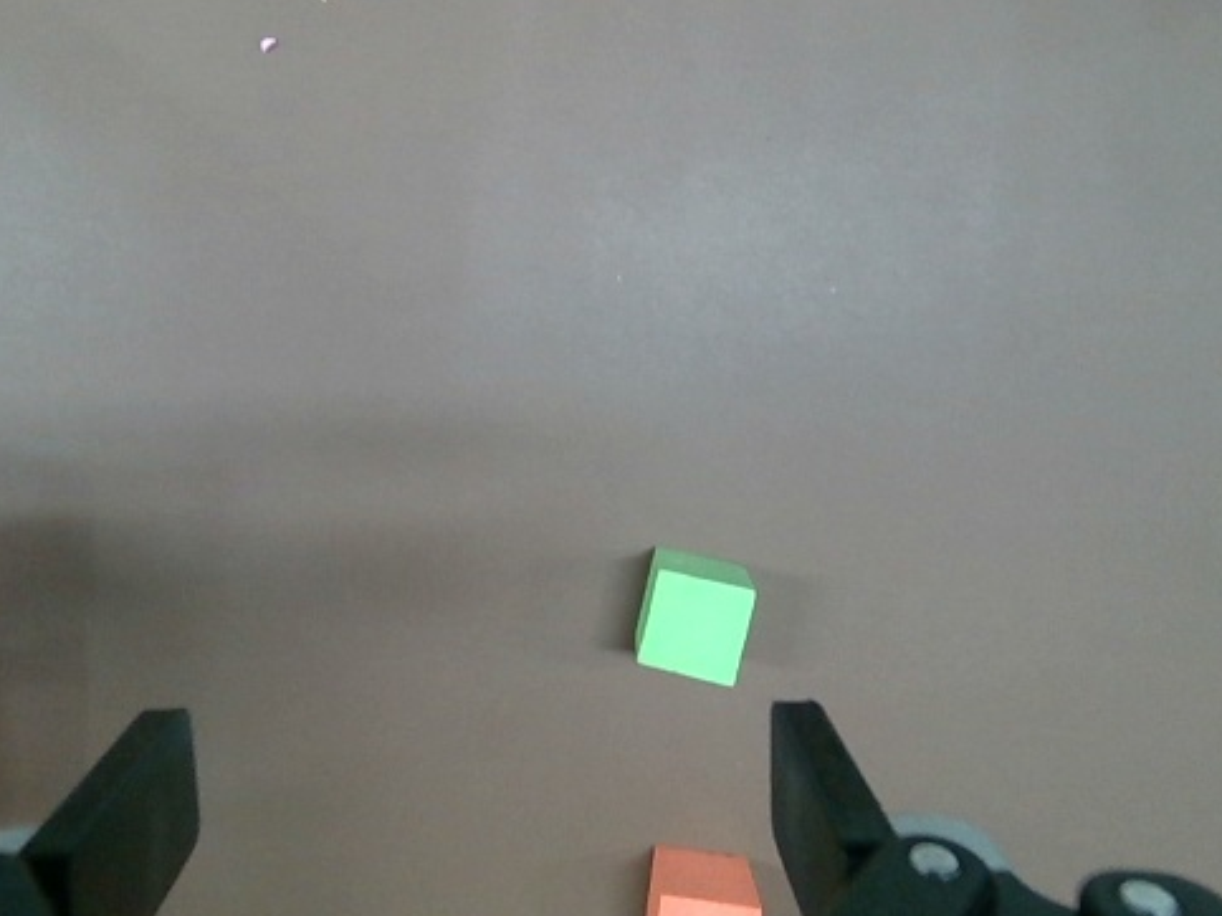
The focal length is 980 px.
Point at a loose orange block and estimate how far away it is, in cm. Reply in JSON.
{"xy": [702, 907], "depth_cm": 59.4}
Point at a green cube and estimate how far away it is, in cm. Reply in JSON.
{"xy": [697, 618], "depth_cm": 58.4}
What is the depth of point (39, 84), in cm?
63.1
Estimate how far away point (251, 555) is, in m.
0.643
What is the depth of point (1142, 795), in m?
0.638
